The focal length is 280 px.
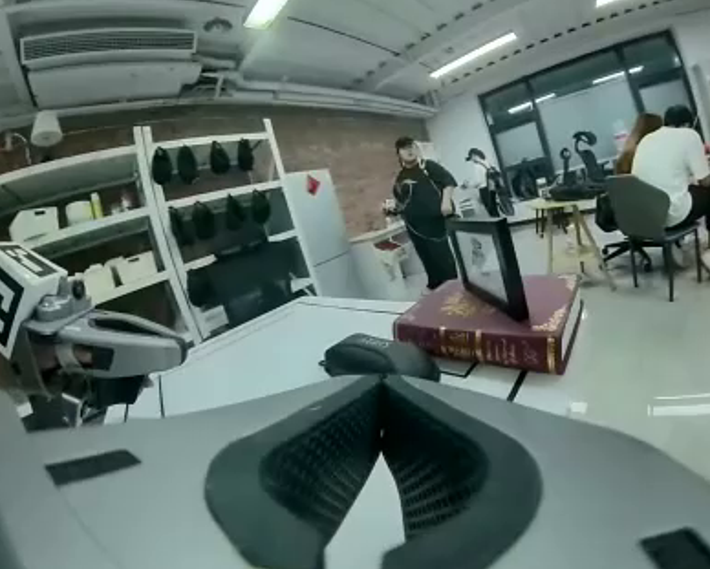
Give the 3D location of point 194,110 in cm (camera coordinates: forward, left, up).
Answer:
(222.6, 163.5, 163.3)

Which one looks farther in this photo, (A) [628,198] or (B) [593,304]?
(B) [593,304]

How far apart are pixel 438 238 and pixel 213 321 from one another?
1.856 m

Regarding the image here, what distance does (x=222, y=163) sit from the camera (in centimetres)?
182.3

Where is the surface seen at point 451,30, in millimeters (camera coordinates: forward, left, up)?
(2263, -1060, 2941)

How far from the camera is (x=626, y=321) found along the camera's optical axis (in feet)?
3.866

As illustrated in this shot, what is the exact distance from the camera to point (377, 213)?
3846 millimetres

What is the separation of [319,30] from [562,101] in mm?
3900

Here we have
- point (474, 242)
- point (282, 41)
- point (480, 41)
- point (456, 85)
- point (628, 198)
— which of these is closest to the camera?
point (474, 242)

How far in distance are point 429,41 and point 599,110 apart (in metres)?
2.942

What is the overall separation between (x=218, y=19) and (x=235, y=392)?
2.198m

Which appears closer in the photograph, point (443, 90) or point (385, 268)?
point (385, 268)

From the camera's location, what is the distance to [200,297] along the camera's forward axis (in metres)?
1.760

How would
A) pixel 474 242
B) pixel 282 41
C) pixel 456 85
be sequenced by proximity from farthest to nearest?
pixel 456 85, pixel 282 41, pixel 474 242

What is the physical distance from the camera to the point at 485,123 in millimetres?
4089

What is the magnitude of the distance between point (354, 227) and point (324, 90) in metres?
1.763

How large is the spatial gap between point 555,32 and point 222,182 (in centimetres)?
495.9

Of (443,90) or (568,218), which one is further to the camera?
(443,90)

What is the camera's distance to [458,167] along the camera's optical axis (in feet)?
15.366

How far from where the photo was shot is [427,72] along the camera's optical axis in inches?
133.74

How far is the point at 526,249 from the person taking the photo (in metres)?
3.054

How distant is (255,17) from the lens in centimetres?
132.4

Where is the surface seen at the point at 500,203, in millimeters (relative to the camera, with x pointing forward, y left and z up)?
(3837, -2286, 1229)
